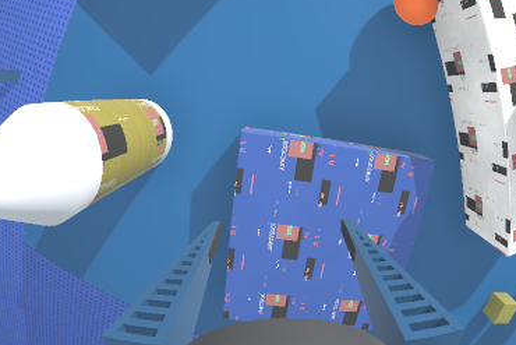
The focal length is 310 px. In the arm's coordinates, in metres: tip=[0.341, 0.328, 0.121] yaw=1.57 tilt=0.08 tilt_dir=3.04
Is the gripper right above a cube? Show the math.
Cube: pixel (499, 307)
Going straight down, the gripper lands at: (280, 191)
Offset right in the image ≈ 0.270 m
Offset up in the image ≈ -0.166 m
Image right, in the arm's axes = (cos(yaw), sin(yaw)) = (cos(1.57), sin(1.57)) = (0.001, 1.000)
Image up, in the arm's axes = (-sin(yaw), cos(yaw)) = (-1.000, 0.001)
Move = offset right · image right + offset up · image up = 0.270 · (0.001, 1.000) + (-0.166) · (-1.000, 0.001) = (0.166, 0.270) m
Target = tip + move = (0.341, 0.328) + (0.166, 0.270) = (0.507, 0.598) m
Length of the move = √(0.166² + 0.270²) = 0.317 m
Lined up (within 0.02 m)? 0.317 ≥ 0.02, so no
